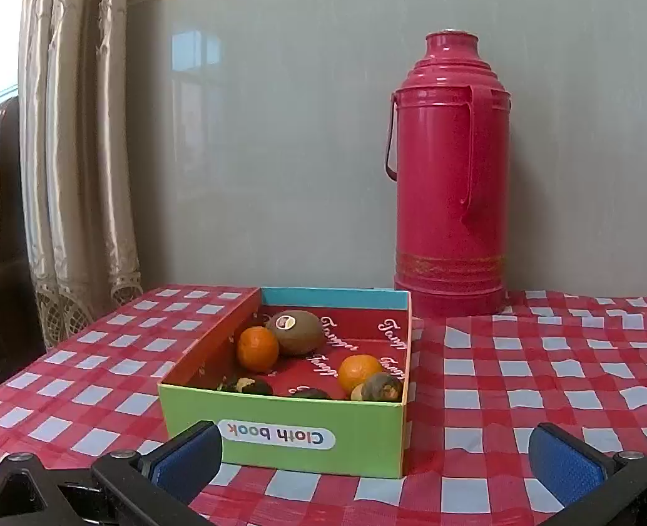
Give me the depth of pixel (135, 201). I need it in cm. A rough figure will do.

82 centimeters.

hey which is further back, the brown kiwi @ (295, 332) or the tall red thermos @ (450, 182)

The tall red thermos.

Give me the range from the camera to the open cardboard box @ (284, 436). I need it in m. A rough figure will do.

0.28 meters.

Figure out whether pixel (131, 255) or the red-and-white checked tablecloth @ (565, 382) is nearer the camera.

The red-and-white checked tablecloth @ (565, 382).

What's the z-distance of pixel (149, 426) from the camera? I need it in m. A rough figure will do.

0.35 meters.

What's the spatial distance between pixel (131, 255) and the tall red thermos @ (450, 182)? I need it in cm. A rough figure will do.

55 centimeters.

